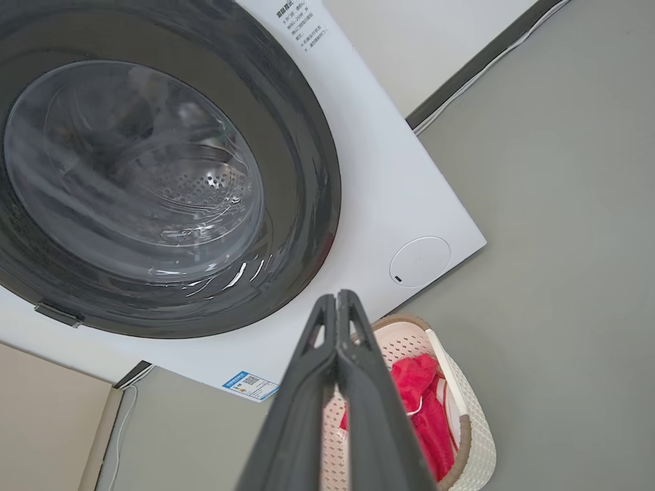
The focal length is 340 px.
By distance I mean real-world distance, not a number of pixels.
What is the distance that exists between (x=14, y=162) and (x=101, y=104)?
122 mm

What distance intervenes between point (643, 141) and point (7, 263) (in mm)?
932

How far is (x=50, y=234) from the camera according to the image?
44.5 centimetres

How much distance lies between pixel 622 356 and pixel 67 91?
0.69 metres

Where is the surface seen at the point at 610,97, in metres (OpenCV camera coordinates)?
(0.508, -0.267, 0.578)

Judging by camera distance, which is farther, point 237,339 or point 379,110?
point 237,339

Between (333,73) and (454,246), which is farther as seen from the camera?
(454,246)

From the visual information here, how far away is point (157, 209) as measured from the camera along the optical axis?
48.6 centimetres

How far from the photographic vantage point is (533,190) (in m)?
0.59

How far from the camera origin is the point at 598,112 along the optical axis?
0.58 m

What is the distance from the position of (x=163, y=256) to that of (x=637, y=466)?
63.7 centimetres

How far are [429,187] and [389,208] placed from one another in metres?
0.06

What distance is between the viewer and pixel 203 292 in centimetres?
52.8

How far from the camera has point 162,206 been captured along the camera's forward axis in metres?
0.49

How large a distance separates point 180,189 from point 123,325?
237 mm

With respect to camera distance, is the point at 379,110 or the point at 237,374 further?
the point at 237,374

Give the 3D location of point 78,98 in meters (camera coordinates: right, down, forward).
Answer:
(-0.273, -0.162, 0.365)

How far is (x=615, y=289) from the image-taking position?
16.61 inches

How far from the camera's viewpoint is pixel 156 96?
0.39 meters

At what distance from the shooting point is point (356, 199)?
477 millimetres

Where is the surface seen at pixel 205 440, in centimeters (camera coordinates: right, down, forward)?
(-31.5, 50.6, 86.4)
